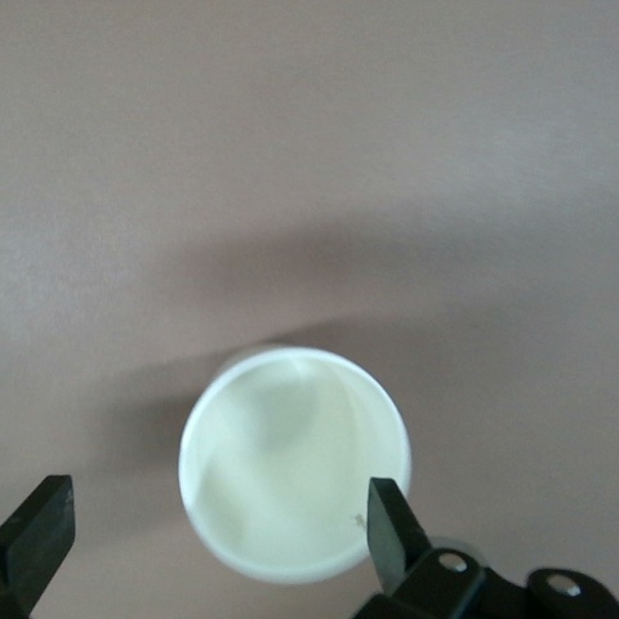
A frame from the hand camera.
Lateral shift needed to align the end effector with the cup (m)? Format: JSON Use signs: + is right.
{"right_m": 0.029}

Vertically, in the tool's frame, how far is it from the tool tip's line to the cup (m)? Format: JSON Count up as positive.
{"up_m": 0.002}

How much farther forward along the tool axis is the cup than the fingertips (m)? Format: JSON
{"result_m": 0.073}

